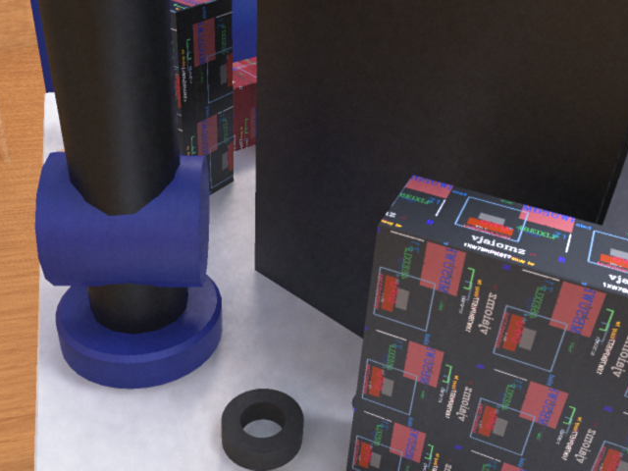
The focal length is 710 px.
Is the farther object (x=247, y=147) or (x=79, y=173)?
(x=247, y=147)

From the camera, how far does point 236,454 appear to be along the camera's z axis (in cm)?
48.6

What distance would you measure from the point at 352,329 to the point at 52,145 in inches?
17.92

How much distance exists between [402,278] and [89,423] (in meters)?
0.278

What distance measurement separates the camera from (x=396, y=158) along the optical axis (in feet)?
1.621

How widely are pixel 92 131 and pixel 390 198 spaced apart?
208 millimetres

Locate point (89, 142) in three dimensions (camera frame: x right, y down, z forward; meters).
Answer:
(-0.140, -0.058, 0.448)

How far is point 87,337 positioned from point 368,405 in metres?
0.231

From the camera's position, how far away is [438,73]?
0.442m

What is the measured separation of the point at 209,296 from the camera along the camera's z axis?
1.911 ft

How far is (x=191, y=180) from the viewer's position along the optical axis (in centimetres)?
49.2

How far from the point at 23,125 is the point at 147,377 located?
2483 millimetres

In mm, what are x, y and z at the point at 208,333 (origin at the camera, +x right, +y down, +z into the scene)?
(-82, 76, 553)

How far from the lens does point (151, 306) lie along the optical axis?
20.94 inches

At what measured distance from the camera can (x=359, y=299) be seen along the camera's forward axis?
58.4 centimetres

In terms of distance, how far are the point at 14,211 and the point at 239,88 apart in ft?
5.555

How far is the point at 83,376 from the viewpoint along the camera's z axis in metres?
0.544

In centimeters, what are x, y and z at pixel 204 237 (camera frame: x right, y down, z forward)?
(-8.2, 0.2, 53.5)

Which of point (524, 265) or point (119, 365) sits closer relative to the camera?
point (524, 265)

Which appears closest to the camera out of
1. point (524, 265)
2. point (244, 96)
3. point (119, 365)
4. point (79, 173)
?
point (524, 265)

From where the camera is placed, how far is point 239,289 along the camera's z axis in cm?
64.6

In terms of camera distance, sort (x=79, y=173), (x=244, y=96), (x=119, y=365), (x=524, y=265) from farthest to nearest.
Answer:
(x=244, y=96) → (x=119, y=365) → (x=79, y=173) → (x=524, y=265)

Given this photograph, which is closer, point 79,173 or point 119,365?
point 79,173
